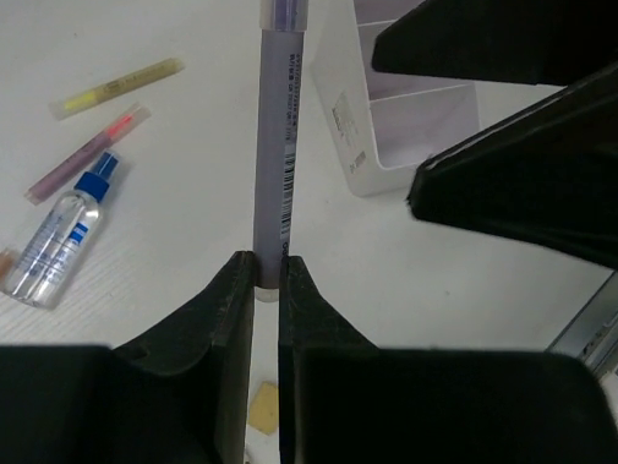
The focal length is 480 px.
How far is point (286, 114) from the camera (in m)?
0.13
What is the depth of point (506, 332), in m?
0.41
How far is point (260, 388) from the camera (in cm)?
36.1
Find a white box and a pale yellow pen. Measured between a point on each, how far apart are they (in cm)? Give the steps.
White box: pixel (390, 121), depth ~ 39.2 cm
Pale yellow pen: pixel (64, 109), depth ~ 40.4 cm
Gap across the image ~ 27.4 cm
Depth gap = 40.4 - 39.2 = 1.2 cm
Total distance = sqrt(gap across the image**2 + depth gap**2) = sqrt(27.4**2 + 1.2**2) = 27.4 cm
